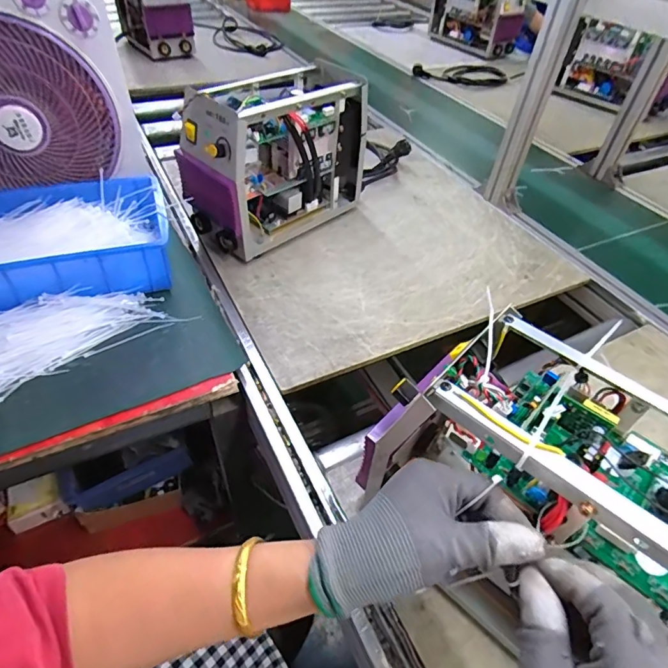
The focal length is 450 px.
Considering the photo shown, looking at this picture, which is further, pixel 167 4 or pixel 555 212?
pixel 167 4

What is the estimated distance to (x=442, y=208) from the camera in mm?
945

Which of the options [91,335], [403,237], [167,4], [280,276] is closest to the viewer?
[91,335]

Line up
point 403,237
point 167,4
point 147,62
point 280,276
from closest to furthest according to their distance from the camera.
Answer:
point 280,276, point 403,237, point 167,4, point 147,62

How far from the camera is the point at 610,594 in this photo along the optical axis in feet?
0.806

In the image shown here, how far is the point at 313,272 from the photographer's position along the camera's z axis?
0.764m

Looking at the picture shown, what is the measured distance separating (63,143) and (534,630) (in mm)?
801

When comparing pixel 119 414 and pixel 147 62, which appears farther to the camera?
pixel 147 62

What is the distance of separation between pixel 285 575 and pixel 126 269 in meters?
0.477

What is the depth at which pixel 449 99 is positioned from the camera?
5.171ft

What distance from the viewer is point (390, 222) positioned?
2.936ft

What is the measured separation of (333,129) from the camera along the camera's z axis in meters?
0.756

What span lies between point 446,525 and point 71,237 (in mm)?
611

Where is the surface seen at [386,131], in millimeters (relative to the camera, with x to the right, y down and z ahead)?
(141, -544, 1196)

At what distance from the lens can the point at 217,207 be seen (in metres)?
0.721

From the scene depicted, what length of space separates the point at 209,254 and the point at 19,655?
0.625 m

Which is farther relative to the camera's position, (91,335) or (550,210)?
(550,210)

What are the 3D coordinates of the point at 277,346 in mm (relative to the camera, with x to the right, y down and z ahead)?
(-82, 18, 645)

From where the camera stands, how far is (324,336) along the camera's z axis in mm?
663

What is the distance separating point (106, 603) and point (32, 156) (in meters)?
0.638

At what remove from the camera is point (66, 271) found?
576 mm

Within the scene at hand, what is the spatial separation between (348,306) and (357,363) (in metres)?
0.117

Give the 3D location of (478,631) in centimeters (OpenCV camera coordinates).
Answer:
(13.3, 27.4, 41.2)
